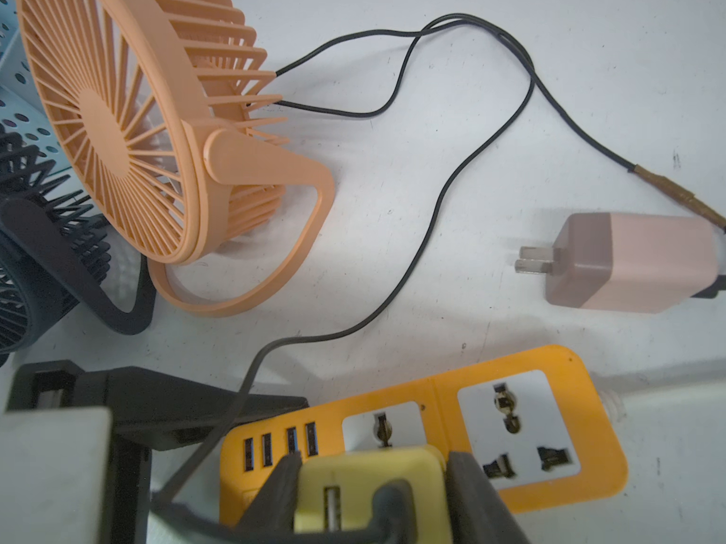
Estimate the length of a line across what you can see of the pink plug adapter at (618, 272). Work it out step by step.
Physical size ≈ 4.1 cm
Edges: (616, 311), (622, 213)
Apparent size = sqrt((622 - 616)^2 + (311 - 213)^2) = 98 px
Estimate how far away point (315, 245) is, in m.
0.203
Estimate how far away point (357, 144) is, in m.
0.223
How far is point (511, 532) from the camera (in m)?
0.061
